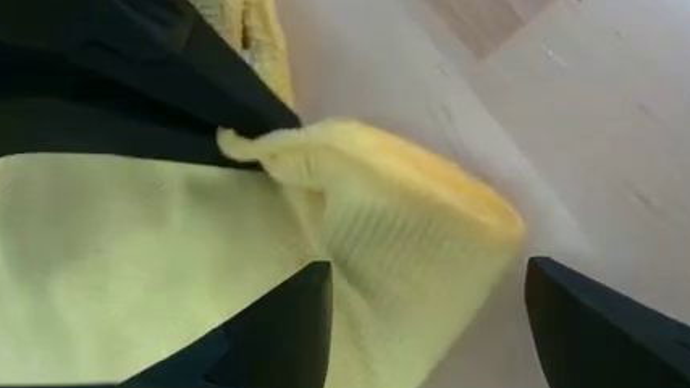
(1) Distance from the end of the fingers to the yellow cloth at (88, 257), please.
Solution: 10.6 cm
